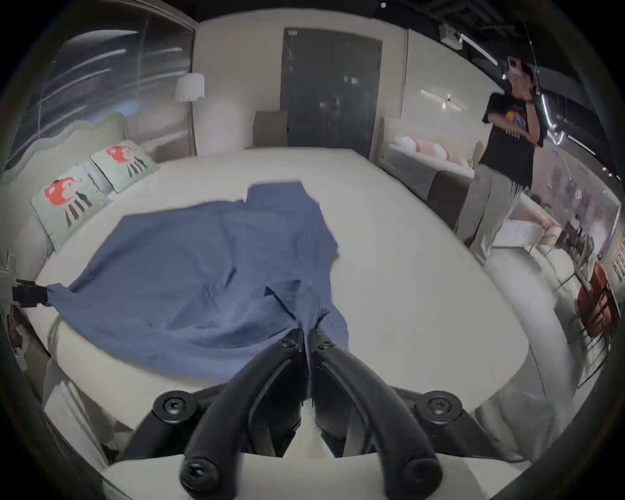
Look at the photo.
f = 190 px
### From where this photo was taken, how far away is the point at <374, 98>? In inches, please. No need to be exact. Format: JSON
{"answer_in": 82}

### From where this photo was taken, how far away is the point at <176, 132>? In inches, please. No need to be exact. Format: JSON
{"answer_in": 65}

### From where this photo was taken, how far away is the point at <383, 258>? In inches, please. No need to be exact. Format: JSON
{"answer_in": 13}

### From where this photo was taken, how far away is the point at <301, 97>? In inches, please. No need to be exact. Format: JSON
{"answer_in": 80}

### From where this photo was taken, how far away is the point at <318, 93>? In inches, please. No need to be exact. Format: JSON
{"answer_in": 79}

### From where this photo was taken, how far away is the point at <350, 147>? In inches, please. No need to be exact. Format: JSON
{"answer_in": 102}

